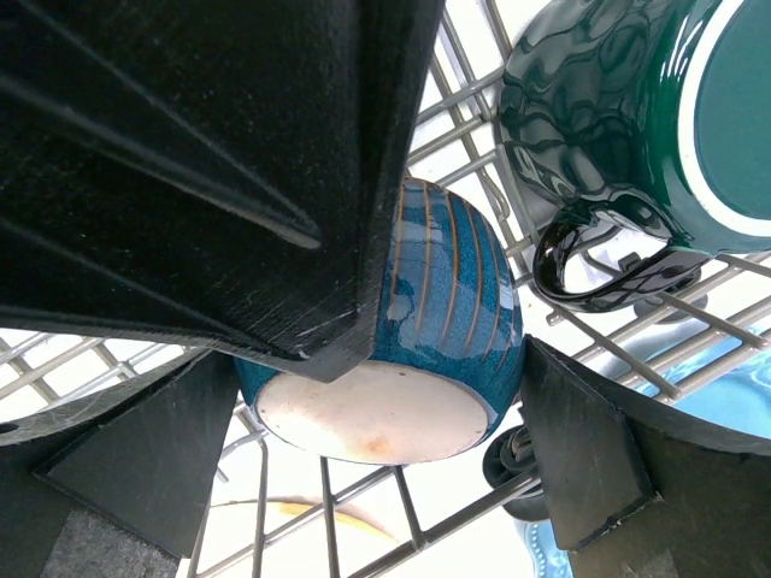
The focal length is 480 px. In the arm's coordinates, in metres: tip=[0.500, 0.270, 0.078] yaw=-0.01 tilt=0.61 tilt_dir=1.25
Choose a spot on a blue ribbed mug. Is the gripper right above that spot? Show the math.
Blue ribbed mug: pixel (435, 388)
Going straight down, the gripper lands at: (378, 345)
Offset right in the picture ≈ 0.008 m
Offset up in the picture ≈ 0.004 m
Picture right, in the arm's axes = (cos(yaw), sin(yaw)) = (cos(-0.01), sin(-0.01)) = (1.000, -0.010)
Picture up, in the arm's axes = (-sin(yaw), cos(yaw)) = (0.010, 1.000)
Move = offset right · picture right + offset up · picture up = 0.008 · (1.000, -0.010) + 0.004 · (0.010, 1.000) = (0.008, 0.004) m
New position = tip + move = (0.500, 0.270) + (0.008, 0.004) = (0.508, 0.274) m
Length of the move = √(0.008² + 0.004²) = 0.009 m
Lined up (within 0.02 m)? 0.009 < 0.02, so yes
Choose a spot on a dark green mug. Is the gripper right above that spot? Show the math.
Dark green mug: pixel (635, 101)
Going straight down, the gripper lands at: (378, 345)
Offset right in the picture ≈ 0.061 m
Offset up in the picture ≈ 0.071 m
Picture right, in the arm's axes = (cos(yaw), sin(yaw)) = (cos(-0.01), sin(-0.01)) = (1.000, -0.010)
Picture up, in the arm's axes = (-sin(yaw), cos(yaw)) = (0.010, 1.000)
Move = offset right · picture right + offset up · picture up = 0.061 · (1.000, -0.010) + 0.071 · (0.010, 1.000) = (0.062, 0.070) m
New position = tip + move = (0.500, 0.270) + (0.062, 0.070) = (0.562, 0.340) m
Length of the move = √(0.062² + 0.070²) = 0.094 m
Lined up (within 0.02 m)? 0.094 ≥ 0.02, so no
